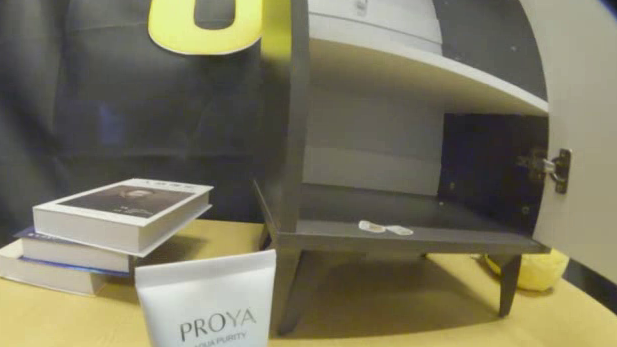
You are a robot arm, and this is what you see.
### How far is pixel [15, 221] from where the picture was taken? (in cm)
The depth is 55.7cm.

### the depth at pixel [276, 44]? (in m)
About 0.351m from the camera.

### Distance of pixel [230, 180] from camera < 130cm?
Yes.

